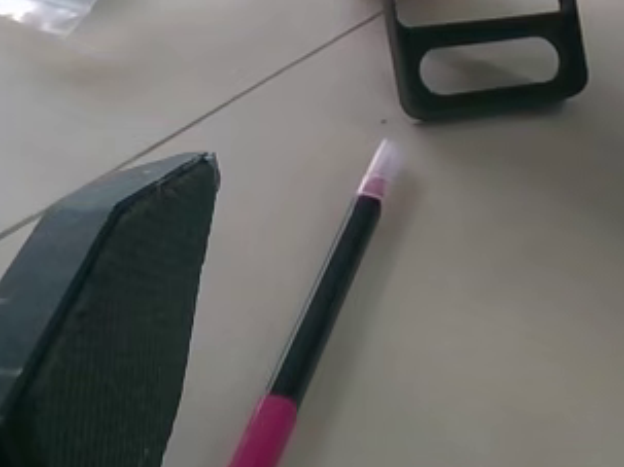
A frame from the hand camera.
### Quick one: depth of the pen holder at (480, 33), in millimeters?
296mm

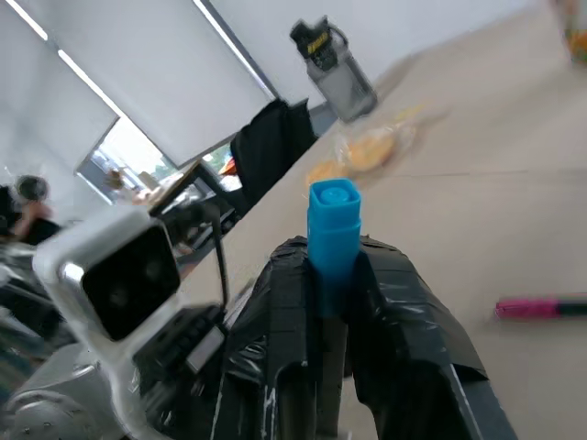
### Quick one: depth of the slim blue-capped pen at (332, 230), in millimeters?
73mm

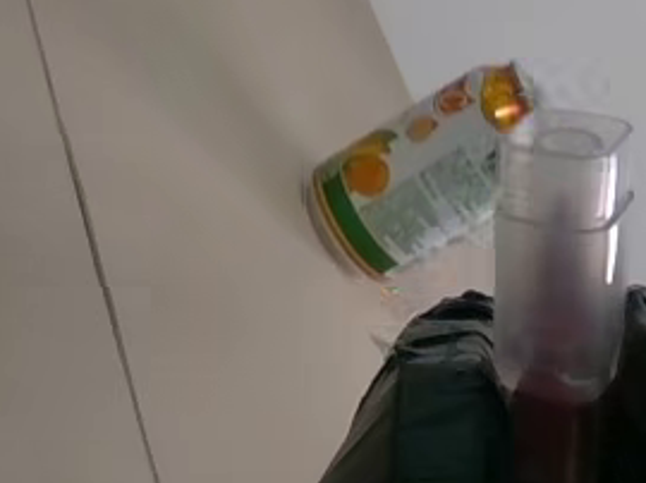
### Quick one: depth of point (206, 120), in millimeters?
388mm

